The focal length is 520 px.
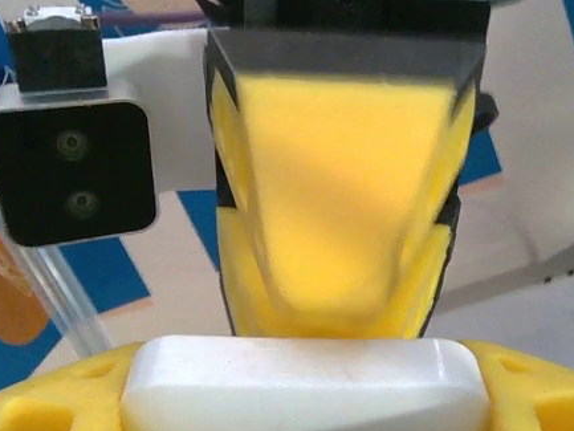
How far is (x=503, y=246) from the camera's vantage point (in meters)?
0.692

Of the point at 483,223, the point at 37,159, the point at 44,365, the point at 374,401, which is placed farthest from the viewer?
the point at 44,365

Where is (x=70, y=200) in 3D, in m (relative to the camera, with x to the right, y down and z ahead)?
(-0.062, -0.004, 0.151)

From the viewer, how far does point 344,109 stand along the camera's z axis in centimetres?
7.6

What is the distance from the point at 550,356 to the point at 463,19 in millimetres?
491

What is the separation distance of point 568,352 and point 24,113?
539mm

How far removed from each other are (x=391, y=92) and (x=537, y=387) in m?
0.048

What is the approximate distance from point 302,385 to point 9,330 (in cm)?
74.1

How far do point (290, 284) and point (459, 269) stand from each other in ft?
2.250

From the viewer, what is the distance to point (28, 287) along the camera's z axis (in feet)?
2.487

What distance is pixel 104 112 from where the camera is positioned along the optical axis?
143 mm

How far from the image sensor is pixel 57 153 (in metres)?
0.144

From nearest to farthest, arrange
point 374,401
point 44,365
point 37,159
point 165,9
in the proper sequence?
1. point 374,401
2. point 37,159
3. point 165,9
4. point 44,365

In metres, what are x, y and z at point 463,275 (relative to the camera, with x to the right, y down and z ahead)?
(0.242, 0.081, 0.715)

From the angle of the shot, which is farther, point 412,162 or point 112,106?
point 112,106

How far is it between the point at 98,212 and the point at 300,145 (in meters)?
0.101

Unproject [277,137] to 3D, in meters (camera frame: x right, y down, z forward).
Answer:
(-0.001, -0.011, 0.076)

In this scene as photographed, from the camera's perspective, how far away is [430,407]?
7.1 centimetres

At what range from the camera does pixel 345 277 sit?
72mm

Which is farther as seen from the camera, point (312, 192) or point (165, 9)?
point (165, 9)

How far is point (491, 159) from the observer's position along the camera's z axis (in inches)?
25.60

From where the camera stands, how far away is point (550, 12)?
57.4 cm

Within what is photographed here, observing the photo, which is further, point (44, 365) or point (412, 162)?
point (44, 365)
